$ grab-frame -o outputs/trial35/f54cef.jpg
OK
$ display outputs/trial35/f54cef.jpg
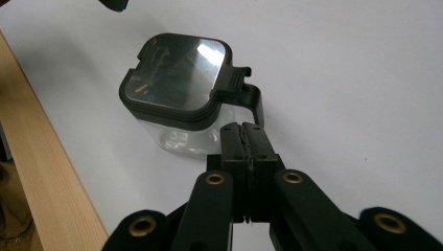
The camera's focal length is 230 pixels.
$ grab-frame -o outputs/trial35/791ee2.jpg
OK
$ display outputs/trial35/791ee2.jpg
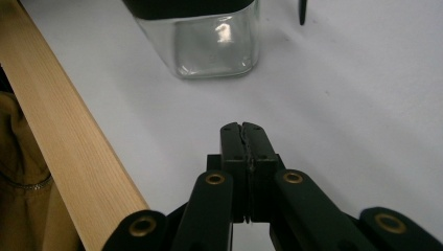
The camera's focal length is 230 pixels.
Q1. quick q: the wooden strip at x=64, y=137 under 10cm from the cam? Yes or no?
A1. No

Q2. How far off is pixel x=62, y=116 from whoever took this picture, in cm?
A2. 20cm

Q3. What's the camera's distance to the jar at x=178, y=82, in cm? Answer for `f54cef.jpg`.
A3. 16cm

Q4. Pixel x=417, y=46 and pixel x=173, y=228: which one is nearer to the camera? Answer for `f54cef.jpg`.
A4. Pixel x=173, y=228

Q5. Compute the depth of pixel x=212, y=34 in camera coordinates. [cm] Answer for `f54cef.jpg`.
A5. 31cm

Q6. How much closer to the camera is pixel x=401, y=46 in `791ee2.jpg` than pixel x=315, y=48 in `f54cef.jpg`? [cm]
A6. 11cm

